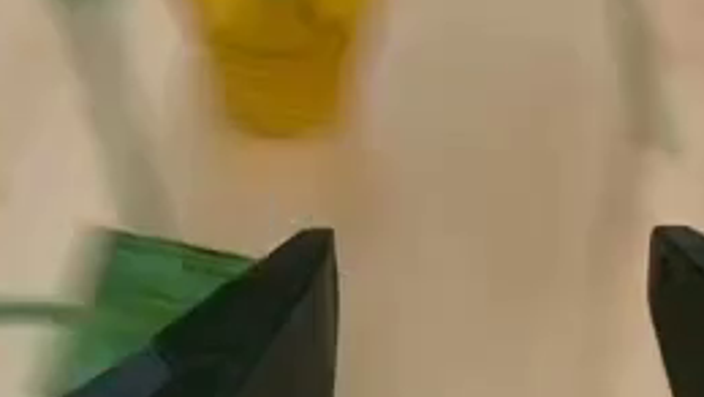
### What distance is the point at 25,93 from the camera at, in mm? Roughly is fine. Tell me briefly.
Depth: 366 mm.

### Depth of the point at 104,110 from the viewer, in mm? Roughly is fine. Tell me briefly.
It's 365 mm away.

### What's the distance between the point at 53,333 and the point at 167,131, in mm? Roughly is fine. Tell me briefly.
Close to 89 mm.

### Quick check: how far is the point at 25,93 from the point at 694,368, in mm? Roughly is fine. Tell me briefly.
The distance is about 329 mm.

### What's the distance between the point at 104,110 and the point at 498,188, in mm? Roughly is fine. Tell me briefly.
roughly 164 mm

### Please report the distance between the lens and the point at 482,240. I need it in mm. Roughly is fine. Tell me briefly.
The point at 482,240 sits about 350 mm away.

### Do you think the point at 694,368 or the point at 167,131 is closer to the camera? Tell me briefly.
It's the point at 694,368.

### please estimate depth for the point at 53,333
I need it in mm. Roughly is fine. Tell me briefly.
Roughly 327 mm.

